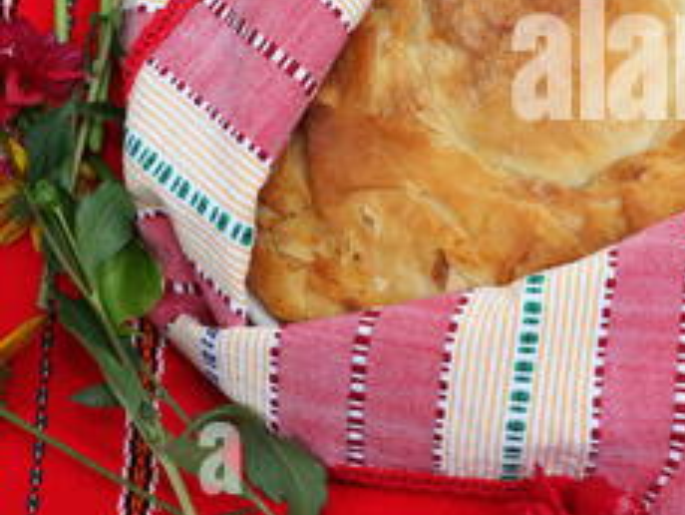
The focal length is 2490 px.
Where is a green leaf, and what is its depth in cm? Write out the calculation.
Pixel: (261, 462)
Opposite edges: (192, 423), (324, 495)
Size in pixels = √((324 - 192)² + (495 - 423)²) = 150 px
True size ≈ 6.3 cm
Depth = focal length · true size / size in pixels = 2490 · 6.3 / 150 = 104.6 cm
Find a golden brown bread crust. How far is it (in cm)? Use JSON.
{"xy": [453, 67], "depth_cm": 105.7}
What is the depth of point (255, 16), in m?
1.05
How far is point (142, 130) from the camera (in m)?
1.04
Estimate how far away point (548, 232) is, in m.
1.04
